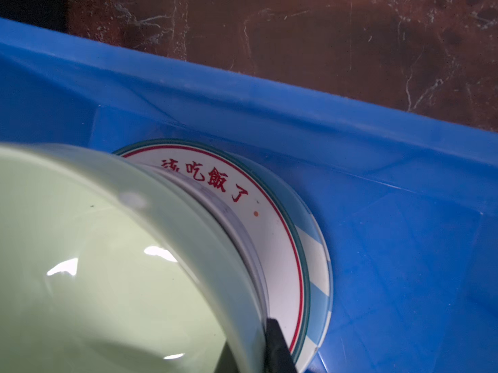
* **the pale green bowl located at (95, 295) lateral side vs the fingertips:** left
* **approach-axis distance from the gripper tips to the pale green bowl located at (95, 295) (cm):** 2.8
